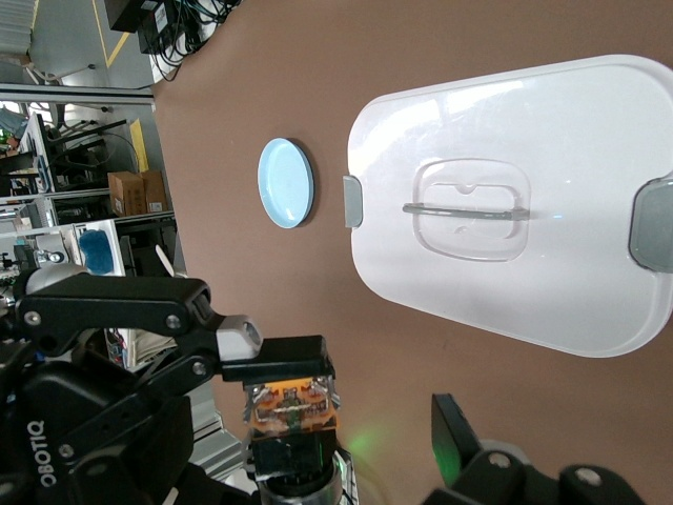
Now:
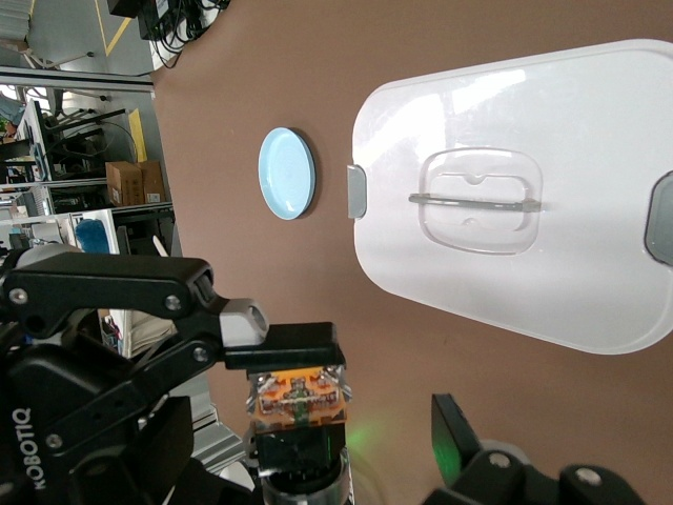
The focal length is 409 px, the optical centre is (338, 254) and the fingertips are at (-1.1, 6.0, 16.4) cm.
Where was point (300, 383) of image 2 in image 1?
[292, 393]
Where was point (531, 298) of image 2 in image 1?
[523, 303]
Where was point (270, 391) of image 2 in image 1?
[265, 401]
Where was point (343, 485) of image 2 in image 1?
[336, 487]
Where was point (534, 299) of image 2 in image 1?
[526, 304]
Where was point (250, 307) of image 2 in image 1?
[245, 323]
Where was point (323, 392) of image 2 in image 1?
[313, 401]
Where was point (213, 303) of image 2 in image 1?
[210, 320]
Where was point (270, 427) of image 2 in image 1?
[265, 434]
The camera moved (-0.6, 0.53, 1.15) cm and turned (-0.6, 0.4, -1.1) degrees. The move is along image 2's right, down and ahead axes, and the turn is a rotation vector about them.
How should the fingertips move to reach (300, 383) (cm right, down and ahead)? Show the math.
In image 1: (292, 393)
Lens distortion: small, but there's too little parallax to triangulate reliably
Depth ≈ 14.5 cm
Right of the camera = (x - centre x) * depth / focal length = (300 - 338) * 14.5 / 409 = -1.3 cm
Down from the camera = (y - centre y) * depth / focal length = (383 - 254) * 14.5 / 409 = 4.6 cm
Offset = (right, down, depth) - fingertips = (-1.3, 4.6, 14.5) - (-1.1, 6.0, 16.4) = (-0.2, -1.4, -1.9) cm
If I closed now, would that point be between the fingertips? maybe
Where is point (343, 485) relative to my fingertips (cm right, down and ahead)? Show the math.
In image 1: (336, 487)
Lens distortion: small
Without the rotation = (336, 487) rotated by (0.6, -0.4, 1.1) degrees = (329, 481)
Parallax in x = 329 - 343 = -14 px
Pixels from centre = 329 - 338 = -9 px
Depth = (focal length * move right - pixels from centre * move ahead) / parallax = (409 * (-0.6) - (-9) * 1.15) / (-14) = (-245.4 - (-10.35)) / (-14) = -235.05 / (-14) = 16.8 cm
Right of the camera = (x - centre x) * depth / focal length = (343 - 338) * 16.8 / 409 = 0.2 cm
Down from the camera = (y - centre y) * depth / focal length = (485 - 254) * 16.8 / 409 = 9.5 cm
Offset = (right, down, depth) - fingertips = (0.2, 9.5, 16.8) - (-1.1, 6.0, 16.4) = (1.3, 3.5, 0.4) cm
If I closed now, would that point be between the fingertips? no
